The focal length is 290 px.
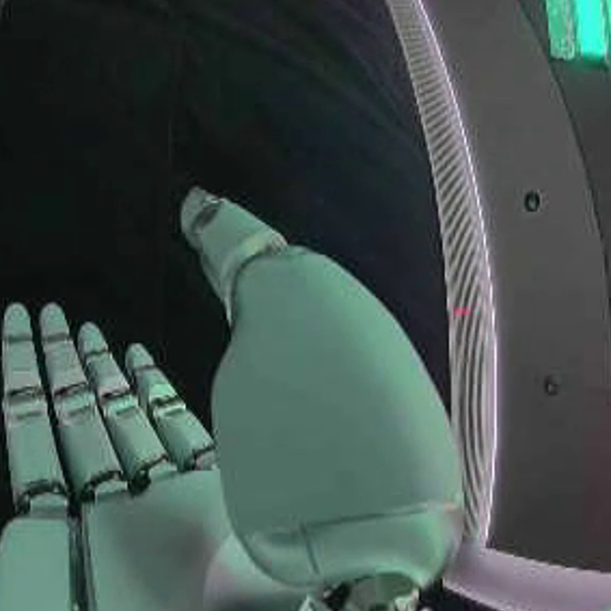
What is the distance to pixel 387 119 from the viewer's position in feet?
3.87

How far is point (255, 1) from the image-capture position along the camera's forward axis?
2.813 feet

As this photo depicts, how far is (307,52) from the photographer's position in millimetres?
963

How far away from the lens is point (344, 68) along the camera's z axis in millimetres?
1070

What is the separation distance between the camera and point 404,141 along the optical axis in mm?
1226

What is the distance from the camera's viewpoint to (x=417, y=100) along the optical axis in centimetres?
138.3

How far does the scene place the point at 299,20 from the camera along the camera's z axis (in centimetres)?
96.7

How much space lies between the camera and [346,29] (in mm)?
1135

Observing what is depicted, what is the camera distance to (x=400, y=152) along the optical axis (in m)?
1.19
